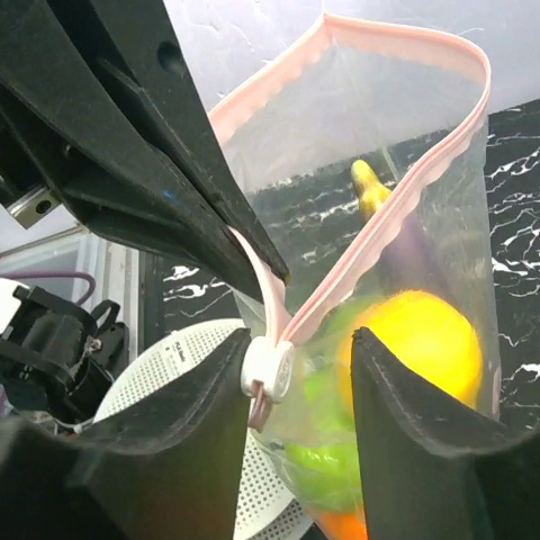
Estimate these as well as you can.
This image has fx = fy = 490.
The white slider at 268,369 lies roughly 1.0 inches from the fingertips.
